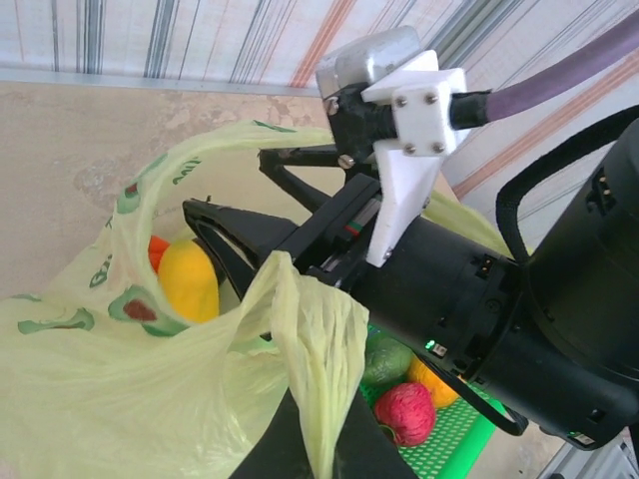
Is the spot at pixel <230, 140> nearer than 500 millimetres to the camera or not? Yes
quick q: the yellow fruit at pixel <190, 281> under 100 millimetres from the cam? No
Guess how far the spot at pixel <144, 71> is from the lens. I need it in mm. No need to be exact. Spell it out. Five hundred sixty-two millimetres
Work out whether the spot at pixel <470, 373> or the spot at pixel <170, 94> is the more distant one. The spot at pixel <170, 94>
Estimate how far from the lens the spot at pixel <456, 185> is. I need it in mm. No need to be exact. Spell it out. Eight hundred fifty-five millimetres
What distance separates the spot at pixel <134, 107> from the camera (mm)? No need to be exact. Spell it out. Five hundred thirteen millimetres
